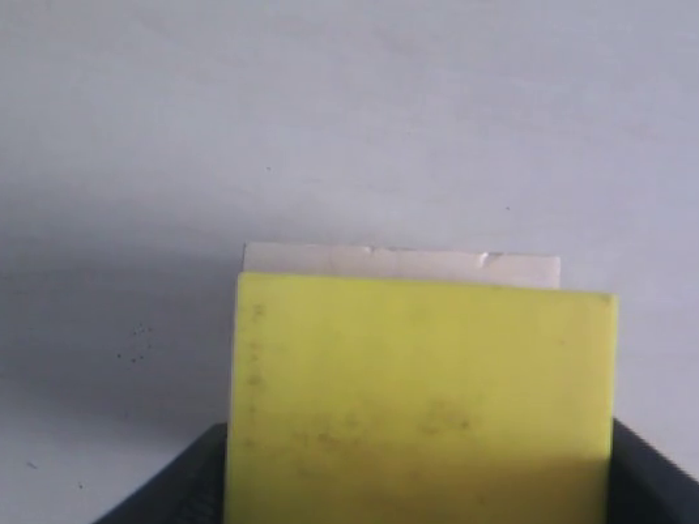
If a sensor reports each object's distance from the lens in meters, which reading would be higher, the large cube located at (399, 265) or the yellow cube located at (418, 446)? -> the large cube
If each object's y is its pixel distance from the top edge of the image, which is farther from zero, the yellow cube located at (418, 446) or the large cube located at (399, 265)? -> the yellow cube
